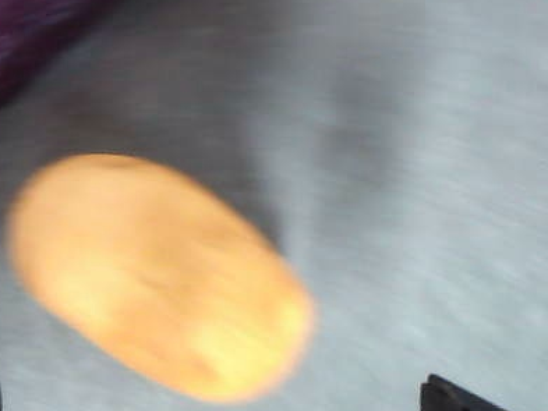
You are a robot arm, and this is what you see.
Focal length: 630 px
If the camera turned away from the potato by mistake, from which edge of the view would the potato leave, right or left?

left

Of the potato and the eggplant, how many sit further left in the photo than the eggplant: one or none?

none

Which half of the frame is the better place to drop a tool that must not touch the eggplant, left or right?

right

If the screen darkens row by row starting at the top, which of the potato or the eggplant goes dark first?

the eggplant

